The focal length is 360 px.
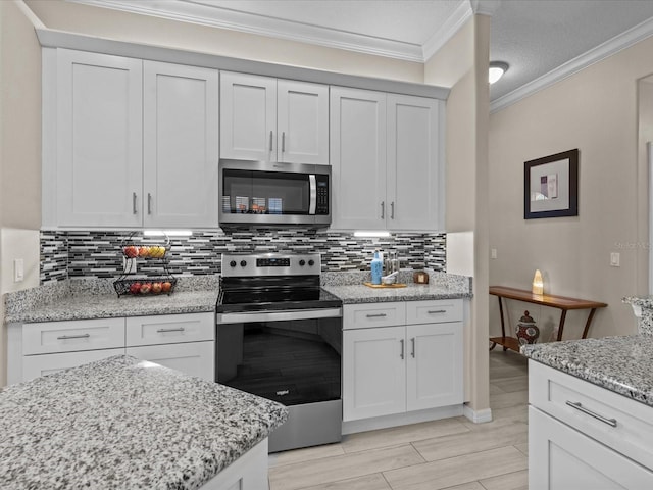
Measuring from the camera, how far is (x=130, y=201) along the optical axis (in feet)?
7.38

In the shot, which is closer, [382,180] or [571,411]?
[571,411]

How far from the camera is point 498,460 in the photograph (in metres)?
2.09

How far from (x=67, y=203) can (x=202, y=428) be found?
203 cm

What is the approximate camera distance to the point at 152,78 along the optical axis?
7.43 feet

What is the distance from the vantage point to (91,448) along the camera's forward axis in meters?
0.61

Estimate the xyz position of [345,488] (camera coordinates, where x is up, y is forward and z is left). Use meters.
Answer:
(-1.25, 1.86, -0.10)

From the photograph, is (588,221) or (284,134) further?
(588,221)

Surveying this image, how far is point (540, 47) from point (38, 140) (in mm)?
3785

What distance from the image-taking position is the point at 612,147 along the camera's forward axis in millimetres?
3053

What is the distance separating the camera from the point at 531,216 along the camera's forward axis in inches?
152

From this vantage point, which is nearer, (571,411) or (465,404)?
(571,411)

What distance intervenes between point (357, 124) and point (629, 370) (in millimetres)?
2152

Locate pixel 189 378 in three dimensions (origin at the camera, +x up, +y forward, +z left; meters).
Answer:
(-0.34, 0.93, 0.35)

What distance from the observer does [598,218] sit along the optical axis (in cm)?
317

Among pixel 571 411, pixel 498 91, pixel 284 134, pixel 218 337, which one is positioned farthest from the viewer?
pixel 498 91

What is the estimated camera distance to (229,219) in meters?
2.35

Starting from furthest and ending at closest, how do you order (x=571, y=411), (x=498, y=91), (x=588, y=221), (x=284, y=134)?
1. (x=498, y=91)
2. (x=588, y=221)
3. (x=284, y=134)
4. (x=571, y=411)

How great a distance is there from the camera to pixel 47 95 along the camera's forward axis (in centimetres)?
211

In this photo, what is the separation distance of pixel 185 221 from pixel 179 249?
35cm

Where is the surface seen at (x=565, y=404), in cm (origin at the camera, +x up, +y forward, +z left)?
(-49, 111, -73)

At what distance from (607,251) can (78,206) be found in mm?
3978

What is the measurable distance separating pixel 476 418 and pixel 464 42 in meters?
2.68
